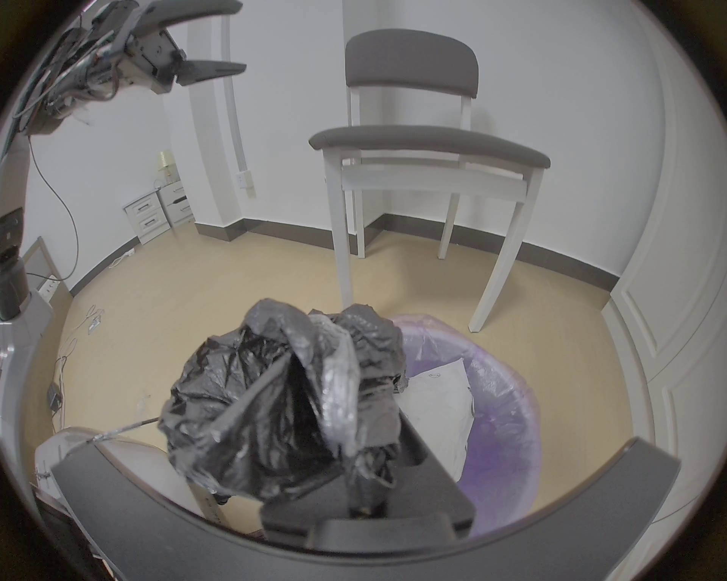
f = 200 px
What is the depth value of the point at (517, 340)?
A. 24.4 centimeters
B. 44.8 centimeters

B

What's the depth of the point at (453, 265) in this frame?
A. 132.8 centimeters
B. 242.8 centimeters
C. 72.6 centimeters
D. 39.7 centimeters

C

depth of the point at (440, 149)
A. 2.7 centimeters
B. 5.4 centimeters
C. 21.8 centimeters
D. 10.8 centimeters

C

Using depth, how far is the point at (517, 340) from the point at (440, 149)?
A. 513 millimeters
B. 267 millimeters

A

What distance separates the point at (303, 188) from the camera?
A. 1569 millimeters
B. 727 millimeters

B

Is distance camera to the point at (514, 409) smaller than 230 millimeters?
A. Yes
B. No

A

